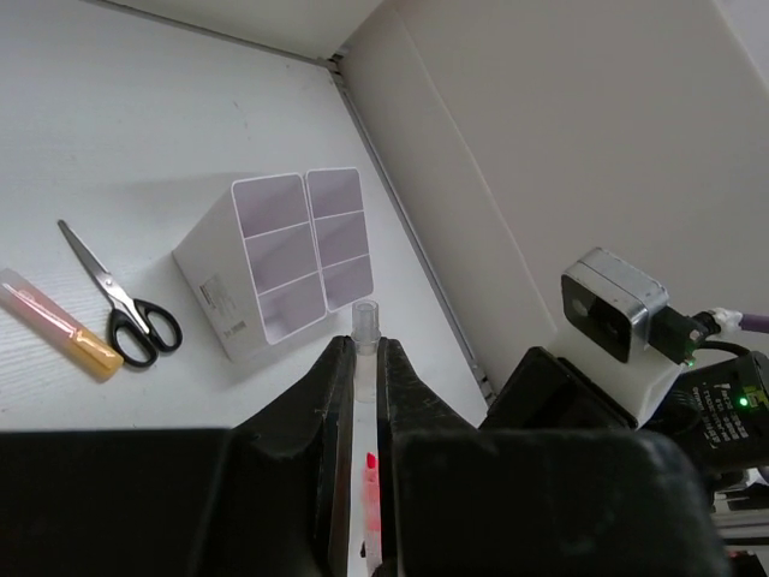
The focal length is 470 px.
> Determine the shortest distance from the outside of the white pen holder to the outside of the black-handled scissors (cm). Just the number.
4
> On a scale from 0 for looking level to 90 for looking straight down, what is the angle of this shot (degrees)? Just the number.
37
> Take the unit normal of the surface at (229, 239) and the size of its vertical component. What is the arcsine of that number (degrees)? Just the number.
1
